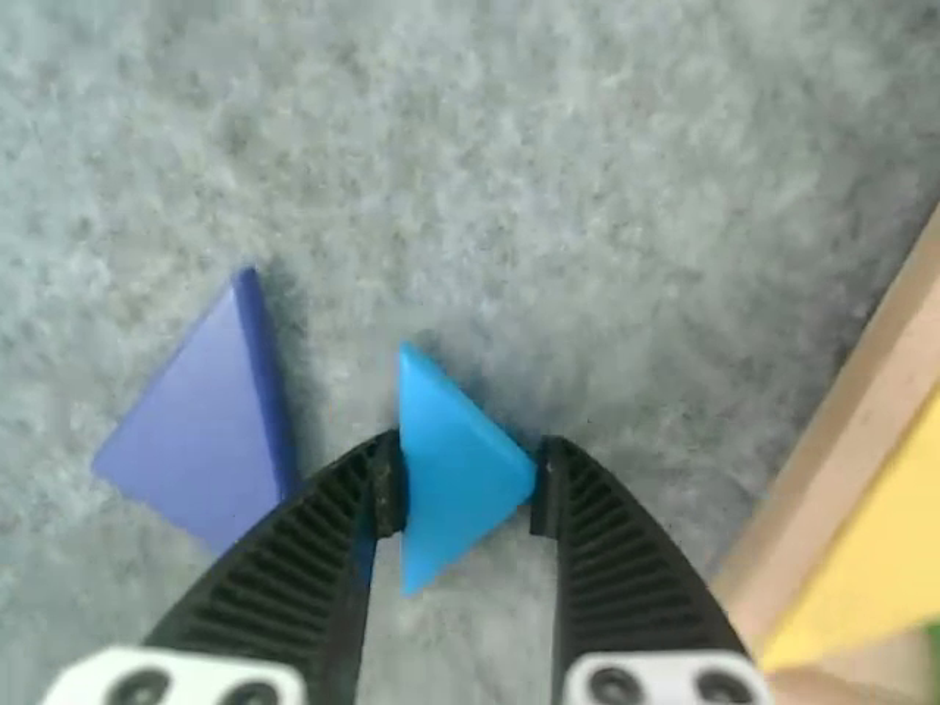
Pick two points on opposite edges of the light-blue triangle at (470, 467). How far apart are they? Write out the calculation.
Actual span ≈ 2.2 cm
Opposite edges: (406, 469), (533, 467)
Span in pixels = √((533 - 406)² + (469 - 467)²) = 127 px
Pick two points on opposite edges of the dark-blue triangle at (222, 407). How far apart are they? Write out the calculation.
Actual span ≈ 3.0 cm
Opposite edges: (166, 365), (295, 463)
Span in pixels = √((295 - 166)² + (463 - 365)²) = 162 px
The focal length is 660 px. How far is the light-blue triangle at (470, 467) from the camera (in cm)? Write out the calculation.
Depth = focal length × actual span / span in pixels = 660 × 2.2 / 127 = 11.4 cm
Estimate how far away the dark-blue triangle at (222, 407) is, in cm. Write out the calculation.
Depth = focal length × actual span / span in pixels = 660 × 3.0 / 162 = 12.2 cm
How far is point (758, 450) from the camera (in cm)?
13.2
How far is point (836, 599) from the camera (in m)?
0.120
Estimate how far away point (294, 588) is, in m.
0.089
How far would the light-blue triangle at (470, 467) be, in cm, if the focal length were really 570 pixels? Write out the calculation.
Depth = focal length × actual span / span in pixels = 570 × 2.2 / 127 = 9.9 cm
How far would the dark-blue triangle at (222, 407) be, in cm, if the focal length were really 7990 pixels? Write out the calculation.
Depth = focal length × actual span / span in pixels = 7990 × 3.0 / 162 = 148.0 cm
